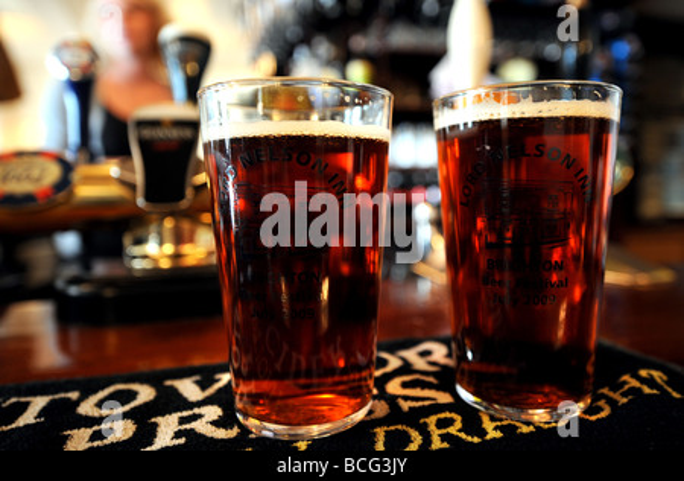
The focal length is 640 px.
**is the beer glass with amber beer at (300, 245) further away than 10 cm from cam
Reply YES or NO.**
YES

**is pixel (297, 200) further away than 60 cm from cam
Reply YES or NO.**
NO

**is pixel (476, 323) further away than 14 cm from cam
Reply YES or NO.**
YES

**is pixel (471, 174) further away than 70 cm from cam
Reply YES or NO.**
NO

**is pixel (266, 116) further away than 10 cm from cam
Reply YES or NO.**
YES

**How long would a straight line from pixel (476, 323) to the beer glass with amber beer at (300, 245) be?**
It's about 8.9 cm.

